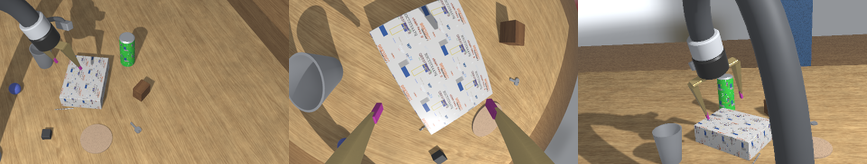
Prompt: I want to know how far the coaster @ [483, 122] is from the camera. (in millimetres) Format: JSON
Response: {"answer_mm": 301}

Prompt: Estimate the real-world distance between the box @ [435, 61] and the block @ [439, 157]. (in millimetres) Format: JSON
Response: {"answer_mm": 221}

Prompt: Give the depth of the block @ [439, 157] relative to the camera. (in millimetres) Format: JSON
Response: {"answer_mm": 264}

Prompt: between the key @ [515, 81] and the cup @ [309, 79] which is further from camera
Format: JSON
Response: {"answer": "key"}

Prompt: Compared with the box @ [435, 61], is the point at [546, 119] farther from the camera? Format: JSON
Response: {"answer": true}

